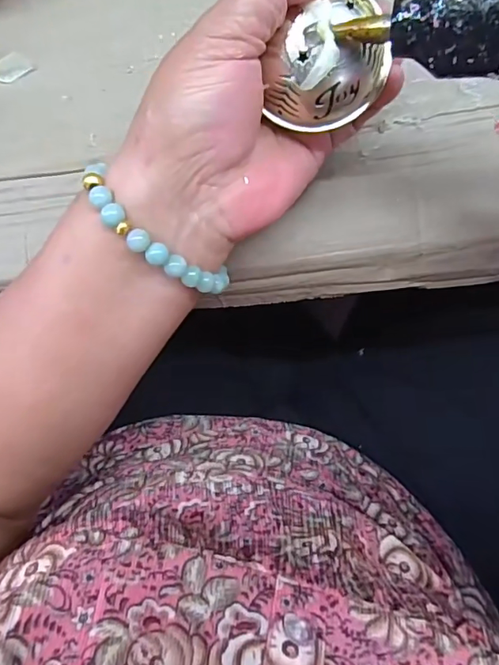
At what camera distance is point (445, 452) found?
0.422 m

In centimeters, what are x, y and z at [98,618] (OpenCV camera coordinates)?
(-5.2, 9.7, 18.0)

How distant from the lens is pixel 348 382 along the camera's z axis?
0.458m

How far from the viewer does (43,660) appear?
0.557 ft

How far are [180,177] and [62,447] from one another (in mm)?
155

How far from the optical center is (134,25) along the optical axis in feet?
0.840

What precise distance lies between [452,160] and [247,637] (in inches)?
9.09

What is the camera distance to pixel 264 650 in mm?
197

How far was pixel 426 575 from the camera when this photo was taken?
279mm

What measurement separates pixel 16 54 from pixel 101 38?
0.047m

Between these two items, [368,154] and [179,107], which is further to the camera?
[368,154]

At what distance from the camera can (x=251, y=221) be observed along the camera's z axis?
7.88 inches

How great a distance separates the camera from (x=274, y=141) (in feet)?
0.680

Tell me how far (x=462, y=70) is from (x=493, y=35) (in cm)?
1.3

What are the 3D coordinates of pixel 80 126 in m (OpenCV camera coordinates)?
(-0.093, -0.113, 0.254)

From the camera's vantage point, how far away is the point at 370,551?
277 millimetres

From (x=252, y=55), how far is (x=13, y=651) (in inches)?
8.47

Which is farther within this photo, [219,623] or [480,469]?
[480,469]

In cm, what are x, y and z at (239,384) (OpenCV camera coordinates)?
(-1.0, 4.6, 46.4)

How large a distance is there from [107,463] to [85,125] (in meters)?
0.242

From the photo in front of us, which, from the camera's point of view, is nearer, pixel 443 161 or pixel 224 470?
pixel 443 161

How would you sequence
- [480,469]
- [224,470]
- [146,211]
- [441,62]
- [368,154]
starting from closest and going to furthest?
[441,62] → [146,211] → [368,154] → [224,470] → [480,469]

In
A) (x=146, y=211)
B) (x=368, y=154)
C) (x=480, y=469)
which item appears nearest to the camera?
(x=146, y=211)
